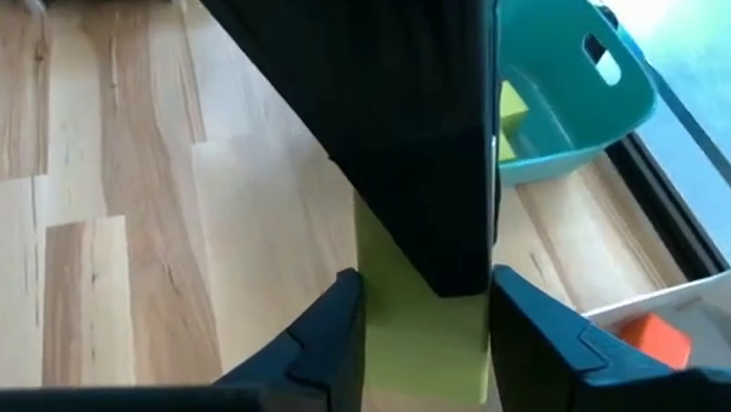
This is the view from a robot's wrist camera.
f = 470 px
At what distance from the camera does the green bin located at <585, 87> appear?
355 millimetres
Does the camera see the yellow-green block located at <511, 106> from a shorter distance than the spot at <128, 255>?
no
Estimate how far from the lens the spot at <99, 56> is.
365 millimetres
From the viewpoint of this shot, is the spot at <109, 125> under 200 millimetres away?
no
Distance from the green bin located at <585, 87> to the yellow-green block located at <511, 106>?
68 millimetres
